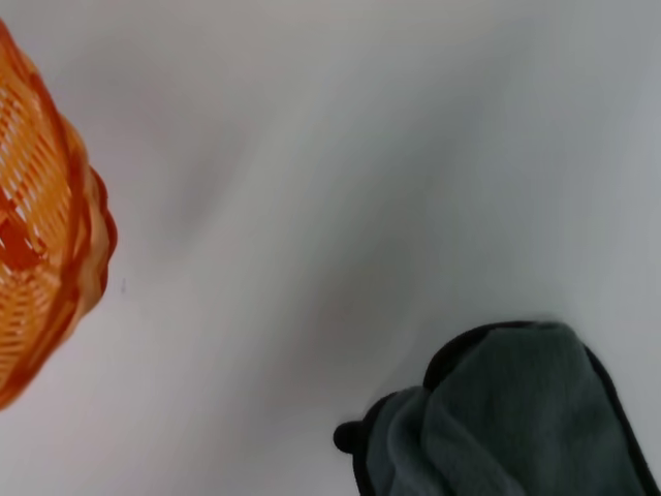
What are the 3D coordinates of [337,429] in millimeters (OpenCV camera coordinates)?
(13, 100, 343)

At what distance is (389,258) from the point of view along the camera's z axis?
34.8cm

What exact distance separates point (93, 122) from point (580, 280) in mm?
284

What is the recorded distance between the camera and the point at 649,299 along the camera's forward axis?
1.084 ft

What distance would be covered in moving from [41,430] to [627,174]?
34.7cm

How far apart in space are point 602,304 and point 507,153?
9.2 cm

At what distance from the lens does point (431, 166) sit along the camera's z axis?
34.9 cm

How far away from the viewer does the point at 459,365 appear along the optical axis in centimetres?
29.4

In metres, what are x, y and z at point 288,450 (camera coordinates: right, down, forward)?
(-0.013, 0.112, 0.346)

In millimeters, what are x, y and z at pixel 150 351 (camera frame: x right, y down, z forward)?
(-91, 62, 360)

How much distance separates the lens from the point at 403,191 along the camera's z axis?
1.148 feet

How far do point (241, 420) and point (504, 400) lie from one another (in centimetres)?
14.2

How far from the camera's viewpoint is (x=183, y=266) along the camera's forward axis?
0.362 m

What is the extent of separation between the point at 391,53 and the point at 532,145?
91mm

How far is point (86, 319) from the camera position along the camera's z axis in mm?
367

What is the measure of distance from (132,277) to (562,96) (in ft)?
0.837

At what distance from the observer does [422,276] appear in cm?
34.5

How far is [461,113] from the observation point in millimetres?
350
